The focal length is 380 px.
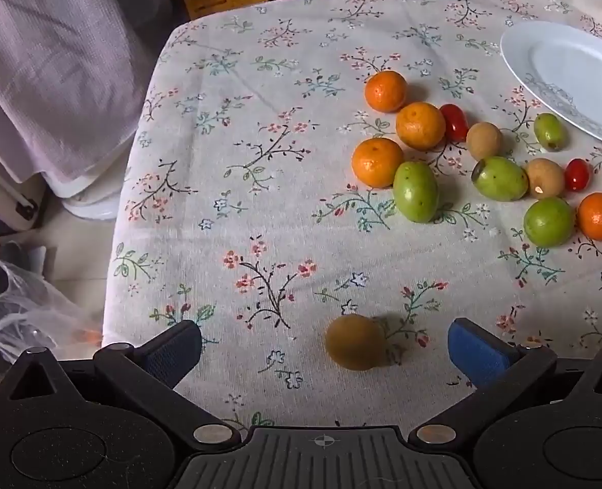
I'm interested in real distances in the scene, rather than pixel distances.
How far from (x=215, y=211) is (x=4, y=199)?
0.68 m

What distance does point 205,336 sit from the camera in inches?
7.97

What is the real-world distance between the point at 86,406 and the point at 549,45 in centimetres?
45.9

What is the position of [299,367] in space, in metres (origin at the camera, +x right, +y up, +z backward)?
(-0.001, -0.063, -0.189)

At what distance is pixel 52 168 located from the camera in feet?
1.70

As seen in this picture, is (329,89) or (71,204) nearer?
(329,89)

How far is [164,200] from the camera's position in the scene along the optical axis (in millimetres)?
254

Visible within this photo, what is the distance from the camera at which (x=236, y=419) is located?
177mm

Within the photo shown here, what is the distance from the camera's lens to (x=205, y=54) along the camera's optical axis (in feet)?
1.15

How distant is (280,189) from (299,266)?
5.9cm

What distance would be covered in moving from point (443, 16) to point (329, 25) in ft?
0.42

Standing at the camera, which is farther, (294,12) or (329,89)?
(294,12)

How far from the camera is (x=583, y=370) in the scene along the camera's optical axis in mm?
73

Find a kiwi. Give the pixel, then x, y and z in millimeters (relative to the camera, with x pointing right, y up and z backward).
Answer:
(356, 342), at (25, -45, -171)

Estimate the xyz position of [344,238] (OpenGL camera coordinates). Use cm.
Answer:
(2.6, 0.3, -22.6)

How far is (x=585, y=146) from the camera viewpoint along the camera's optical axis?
0.23 metres

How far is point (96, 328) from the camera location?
53.4cm

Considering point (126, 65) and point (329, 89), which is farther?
point (126, 65)
